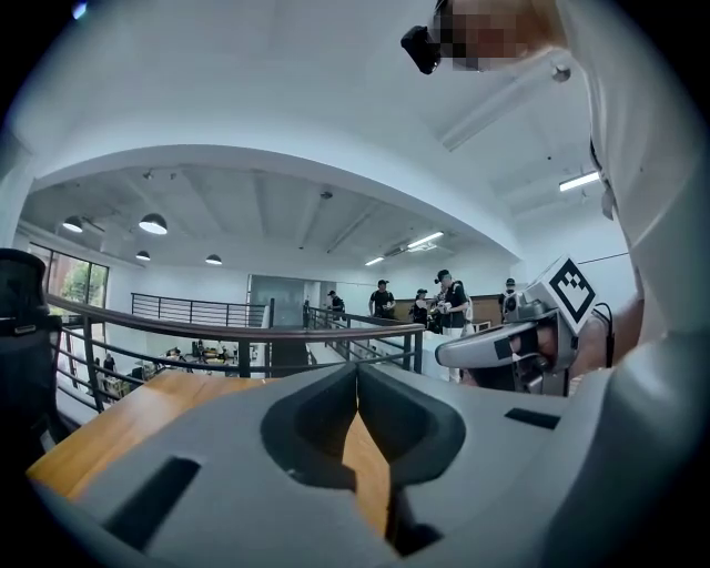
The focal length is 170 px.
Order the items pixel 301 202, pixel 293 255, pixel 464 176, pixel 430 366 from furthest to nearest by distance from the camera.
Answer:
pixel 293 255
pixel 301 202
pixel 464 176
pixel 430 366

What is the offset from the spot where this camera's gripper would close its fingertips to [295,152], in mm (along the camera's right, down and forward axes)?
(-449, -1014, 905)

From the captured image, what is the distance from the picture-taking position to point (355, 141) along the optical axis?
1.284 meters

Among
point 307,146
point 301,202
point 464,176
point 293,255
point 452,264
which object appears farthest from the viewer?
point 293,255

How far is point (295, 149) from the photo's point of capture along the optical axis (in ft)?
3.348

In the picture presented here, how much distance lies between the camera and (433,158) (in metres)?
1.789

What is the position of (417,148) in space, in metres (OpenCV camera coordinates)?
(0.775, -1.675, 1.682)

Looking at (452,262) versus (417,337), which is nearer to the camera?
(417,337)

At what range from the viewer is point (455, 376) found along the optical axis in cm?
200.2

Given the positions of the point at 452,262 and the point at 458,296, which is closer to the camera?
the point at 458,296

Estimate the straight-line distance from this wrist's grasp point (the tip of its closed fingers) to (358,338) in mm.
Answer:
1072

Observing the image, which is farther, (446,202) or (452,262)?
(452,262)

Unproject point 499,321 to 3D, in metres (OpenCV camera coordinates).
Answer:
(3.879, 1.046, 3.620)

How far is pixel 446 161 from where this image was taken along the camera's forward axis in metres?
1.930

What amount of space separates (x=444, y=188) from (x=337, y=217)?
339.9cm

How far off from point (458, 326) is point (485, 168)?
9.437 feet

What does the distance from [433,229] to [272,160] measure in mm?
4660

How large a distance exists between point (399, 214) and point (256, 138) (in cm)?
376.6

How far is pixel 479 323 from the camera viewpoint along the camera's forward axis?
374.8 cm

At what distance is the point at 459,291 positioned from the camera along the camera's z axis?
230.2 cm

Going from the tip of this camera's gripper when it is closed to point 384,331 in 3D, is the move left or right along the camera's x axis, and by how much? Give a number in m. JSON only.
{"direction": "right", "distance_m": 0.209}

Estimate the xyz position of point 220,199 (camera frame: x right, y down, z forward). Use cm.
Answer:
(-347.8, -214.8, 335.3)

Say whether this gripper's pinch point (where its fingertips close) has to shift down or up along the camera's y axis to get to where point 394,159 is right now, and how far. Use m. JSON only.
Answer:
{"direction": "up", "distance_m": 1.312}

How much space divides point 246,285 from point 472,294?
7.670m

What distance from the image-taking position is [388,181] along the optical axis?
4.421 feet

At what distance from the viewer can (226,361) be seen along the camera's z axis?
20.138ft

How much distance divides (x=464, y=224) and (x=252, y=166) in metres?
2.339
